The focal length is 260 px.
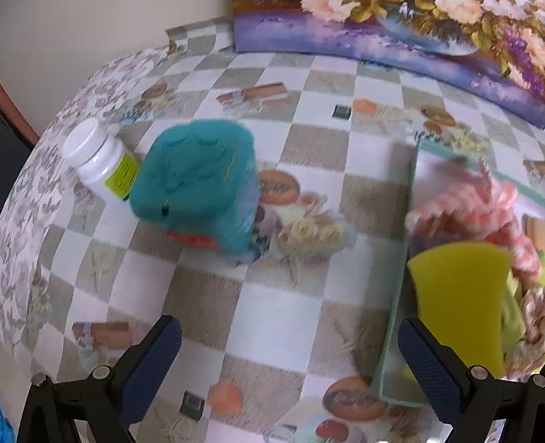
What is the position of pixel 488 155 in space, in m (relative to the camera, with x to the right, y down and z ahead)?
(0.273, -0.094, 0.234)

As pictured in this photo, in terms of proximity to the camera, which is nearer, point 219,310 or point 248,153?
point 248,153

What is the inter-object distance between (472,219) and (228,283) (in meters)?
0.20

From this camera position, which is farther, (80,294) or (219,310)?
(80,294)

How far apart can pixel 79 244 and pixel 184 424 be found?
0.777 feet

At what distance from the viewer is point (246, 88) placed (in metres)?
0.32

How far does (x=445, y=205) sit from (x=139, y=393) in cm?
20.3

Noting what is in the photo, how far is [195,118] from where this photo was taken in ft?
1.02

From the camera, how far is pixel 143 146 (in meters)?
0.30

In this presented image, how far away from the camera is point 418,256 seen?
150mm

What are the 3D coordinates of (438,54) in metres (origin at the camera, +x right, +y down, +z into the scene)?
(0.250, -0.271, 0.273)

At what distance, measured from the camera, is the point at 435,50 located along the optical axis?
10.67 inches

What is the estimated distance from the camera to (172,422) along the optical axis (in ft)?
0.52

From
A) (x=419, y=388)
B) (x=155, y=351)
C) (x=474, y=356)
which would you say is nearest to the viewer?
(x=155, y=351)

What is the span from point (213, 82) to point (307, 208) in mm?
264

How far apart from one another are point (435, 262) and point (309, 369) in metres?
0.12

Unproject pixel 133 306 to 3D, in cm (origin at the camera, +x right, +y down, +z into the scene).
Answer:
(-13.5, 7.8, 21.1)

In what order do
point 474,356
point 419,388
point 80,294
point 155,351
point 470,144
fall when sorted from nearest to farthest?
point 155,351 → point 474,356 → point 419,388 → point 80,294 → point 470,144

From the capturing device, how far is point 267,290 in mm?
204

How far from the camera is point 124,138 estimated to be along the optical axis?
1.052ft

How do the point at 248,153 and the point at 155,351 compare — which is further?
the point at 248,153

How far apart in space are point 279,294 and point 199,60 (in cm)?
42.6

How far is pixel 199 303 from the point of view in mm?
206
